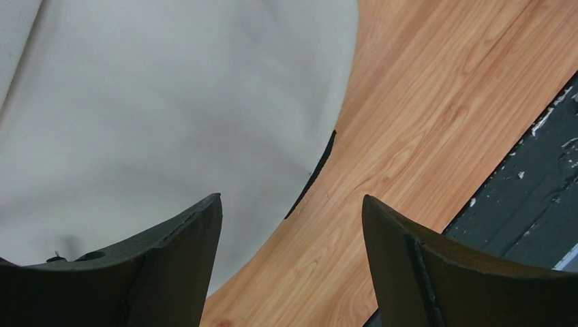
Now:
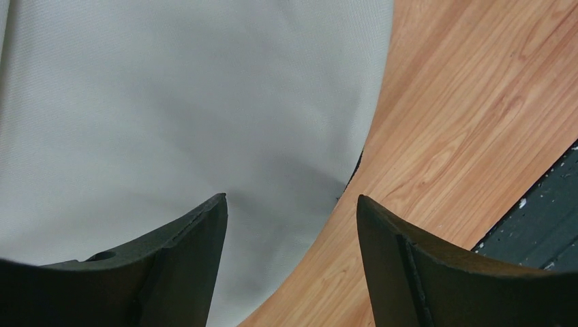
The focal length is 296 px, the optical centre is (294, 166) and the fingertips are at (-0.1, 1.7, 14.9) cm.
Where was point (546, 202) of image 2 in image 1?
[492, 202]
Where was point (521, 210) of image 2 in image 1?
[472, 209]
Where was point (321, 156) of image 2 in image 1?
[297, 136]
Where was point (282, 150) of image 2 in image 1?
[265, 134]
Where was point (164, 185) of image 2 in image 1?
[158, 160]
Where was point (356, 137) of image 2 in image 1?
[327, 120]
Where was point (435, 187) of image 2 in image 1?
[397, 183]
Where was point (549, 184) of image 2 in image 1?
[493, 186]
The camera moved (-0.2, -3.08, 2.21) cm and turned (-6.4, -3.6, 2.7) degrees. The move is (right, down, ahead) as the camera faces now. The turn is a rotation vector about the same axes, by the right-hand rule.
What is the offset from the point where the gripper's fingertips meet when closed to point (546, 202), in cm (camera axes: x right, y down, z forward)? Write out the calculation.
Match in image 1: (492, 202)
Lens distortion: small
Without the rotation = (492, 202) rotated by (6.4, 3.6, -2.7) degrees = (520, 159)
Shift in y = 159 - 202 = -43 px
Pixels from centre = 159 - 166 = -7 px
Depth = (focal length * move down - pixels from centre * move ahead) / shift = (296 * (-3.08) - (-7) * 2.21) / (-43) = (-911.68 - (-15.47)) / (-43) = -896.21 / (-43) = 20.8 cm
Right of the camera: about 18.0 cm
Down from the camera: about 2.6 cm
Offset = (right, down, depth) - fingertips = (18.0, 2.6, 20.8) - (-0.1, 1.7, 14.9) = (18.1, 0.9, 5.9) cm
If I closed now, would that point be between the fingertips? no
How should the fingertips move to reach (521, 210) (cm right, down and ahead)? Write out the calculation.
Match in image 1: (472, 209)
Lens distortion: small
Without the rotation = (472, 209) rotated by (6.4, 3.6, -2.7) degrees = (498, 168)
Shift in y = 168 - 210 = -42 px
Pixels from centre = 168 - 166 = 2 px
Depth = (focal length * move down - pixels from centre * move ahead) / shift = (296 * (-3.08) - 2 * 2.21) / (-42) = (-911.68 - 4.42) / (-42) = -916.1 / (-42) = 21.8 cm
Right of the camera: about 17.0 cm
Down from the camera: about 3.3 cm
Offset = (right, down, depth) - fingertips = (17.0, 3.3, 21.8) - (-0.1, 1.7, 14.9) = (17.1, 1.6, 6.9) cm
If I closed now, would that point be between the fingertips? no
